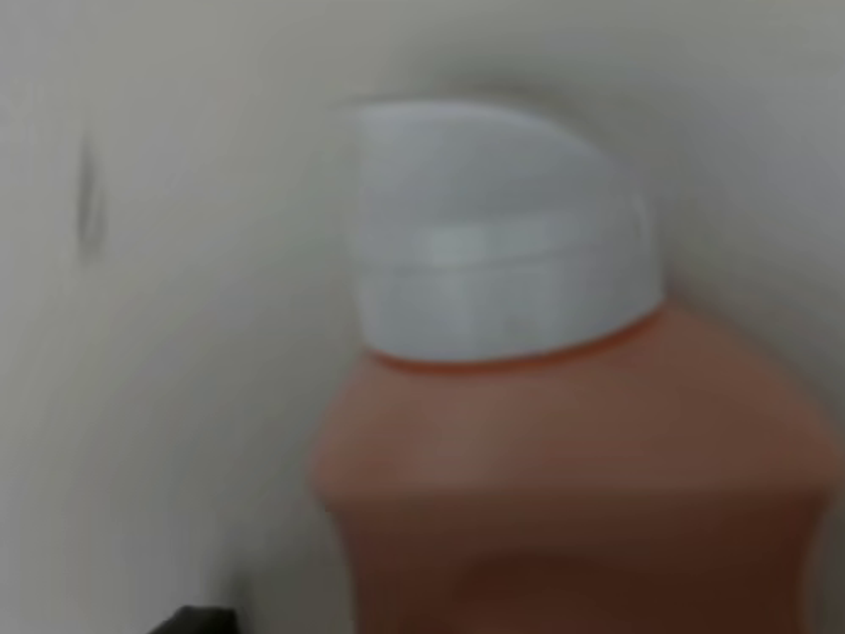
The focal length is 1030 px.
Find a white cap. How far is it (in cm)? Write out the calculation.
Location: (505, 244)
Opposite edges: (356, 231), (651, 231)
Span in the image = 651 - 356 = 295 px
Real span: about 3.2 cm
Depth = focal length * real span / span in the image = 1030 * 3.2 / 295 = 11.2 cm
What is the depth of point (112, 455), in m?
0.127
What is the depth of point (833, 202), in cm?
12.3
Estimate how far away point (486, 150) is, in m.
0.107
